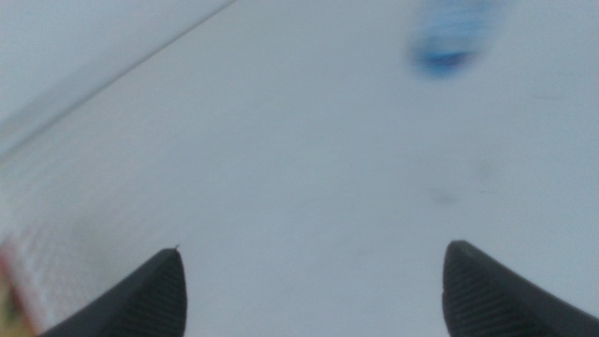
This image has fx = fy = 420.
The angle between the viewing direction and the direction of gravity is 21°.
